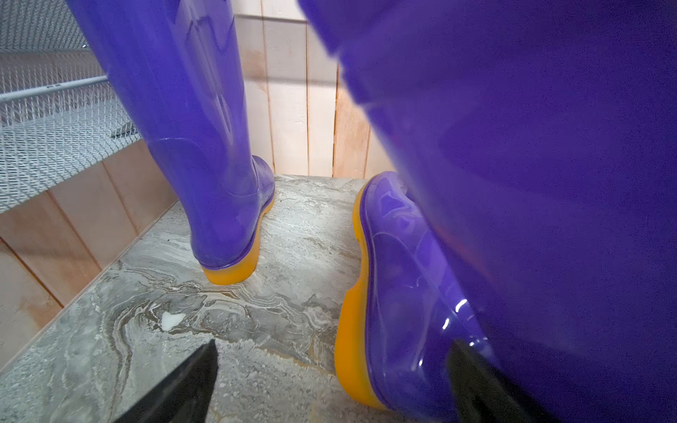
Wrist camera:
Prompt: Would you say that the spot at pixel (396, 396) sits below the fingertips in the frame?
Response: yes

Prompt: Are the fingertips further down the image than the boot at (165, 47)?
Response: yes

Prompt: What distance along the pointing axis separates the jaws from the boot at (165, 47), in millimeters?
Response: 95 millimeters

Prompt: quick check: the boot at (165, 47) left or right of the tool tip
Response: left

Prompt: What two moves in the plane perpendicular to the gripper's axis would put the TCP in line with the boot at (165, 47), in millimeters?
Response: 93 millimeters to the left and 107 millimeters up

